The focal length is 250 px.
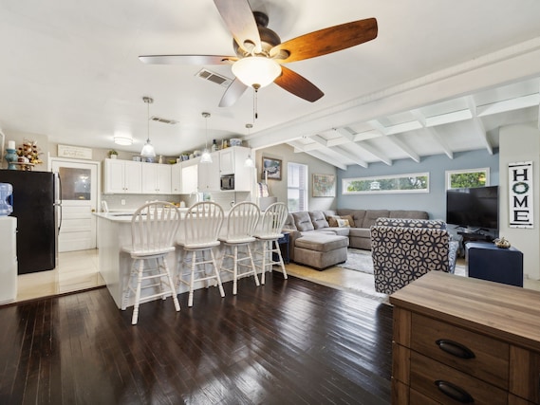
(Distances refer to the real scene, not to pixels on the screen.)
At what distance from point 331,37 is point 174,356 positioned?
2454 millimetres

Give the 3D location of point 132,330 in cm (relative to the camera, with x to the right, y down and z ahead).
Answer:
(-121, 113, 216)

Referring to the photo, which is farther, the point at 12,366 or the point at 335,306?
the point at 335,306

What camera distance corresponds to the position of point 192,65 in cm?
246

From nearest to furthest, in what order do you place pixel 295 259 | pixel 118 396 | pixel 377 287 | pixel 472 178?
1. pixel 118 396
2. pixel 377 287
3. pixel 295 259
4. pixel 472 178

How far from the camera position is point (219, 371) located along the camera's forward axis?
166 cm

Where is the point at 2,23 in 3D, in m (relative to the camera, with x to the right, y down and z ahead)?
(-1.98, -1.33, 1.80)

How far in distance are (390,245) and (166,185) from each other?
5.73 meters

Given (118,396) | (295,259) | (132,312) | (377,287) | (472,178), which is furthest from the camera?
(472,178)

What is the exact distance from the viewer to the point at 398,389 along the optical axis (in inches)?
41.8

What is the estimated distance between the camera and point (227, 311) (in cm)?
255

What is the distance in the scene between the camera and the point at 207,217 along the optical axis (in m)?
3.11

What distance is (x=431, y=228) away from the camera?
2756mm

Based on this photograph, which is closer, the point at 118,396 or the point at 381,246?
the point at 118,396

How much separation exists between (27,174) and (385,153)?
721cm

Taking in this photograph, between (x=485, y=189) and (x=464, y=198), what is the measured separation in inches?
16.7

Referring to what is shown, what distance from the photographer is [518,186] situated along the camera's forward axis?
387cm

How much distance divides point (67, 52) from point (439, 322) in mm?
3261

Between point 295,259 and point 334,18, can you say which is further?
point 295,259

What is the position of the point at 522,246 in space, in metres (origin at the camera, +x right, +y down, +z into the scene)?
(3.85, 0.67, 3.86)

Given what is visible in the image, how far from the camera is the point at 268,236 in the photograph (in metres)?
3.44

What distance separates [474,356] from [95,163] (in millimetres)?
7024

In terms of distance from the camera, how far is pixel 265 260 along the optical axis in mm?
3763
